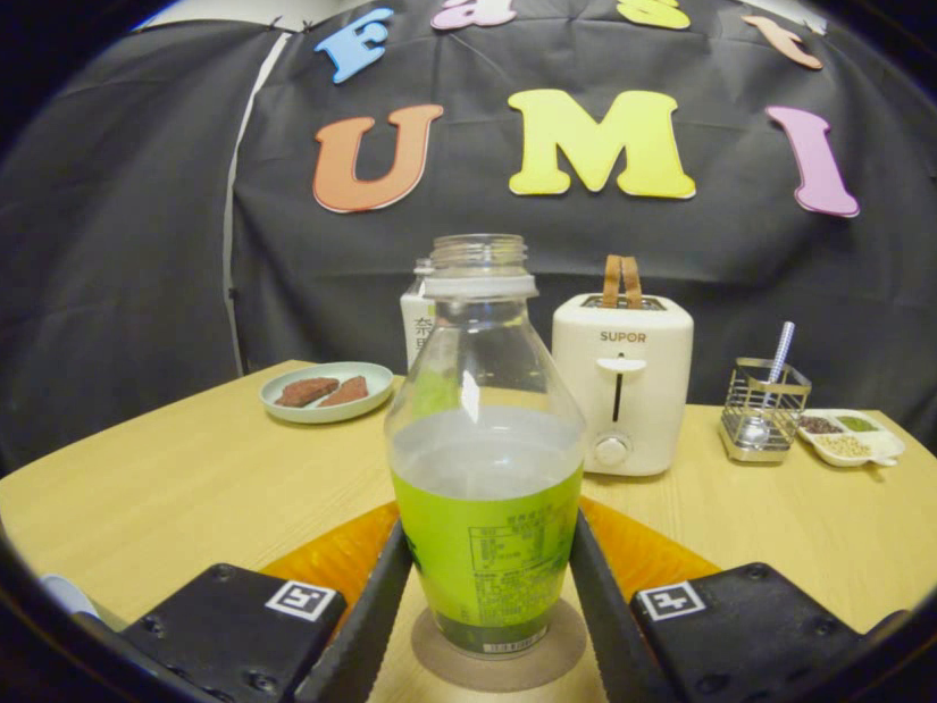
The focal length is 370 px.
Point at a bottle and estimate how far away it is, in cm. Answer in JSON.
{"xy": [482, 423], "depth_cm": 9.7}
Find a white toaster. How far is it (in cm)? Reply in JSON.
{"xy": [618, 346], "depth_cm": 29.0}
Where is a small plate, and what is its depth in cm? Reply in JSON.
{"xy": [310, 415], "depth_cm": 41.4}
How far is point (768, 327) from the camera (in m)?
0.48
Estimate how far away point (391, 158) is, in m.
0.58
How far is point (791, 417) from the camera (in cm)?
29.7
